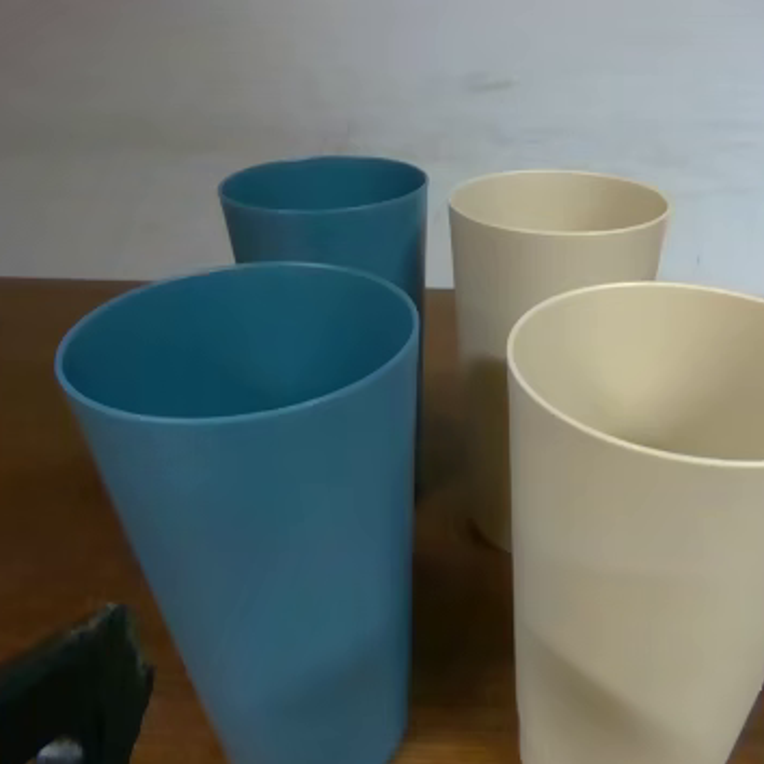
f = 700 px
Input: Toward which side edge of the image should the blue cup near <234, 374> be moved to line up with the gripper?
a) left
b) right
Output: b
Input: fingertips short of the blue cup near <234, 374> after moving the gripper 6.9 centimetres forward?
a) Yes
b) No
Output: a
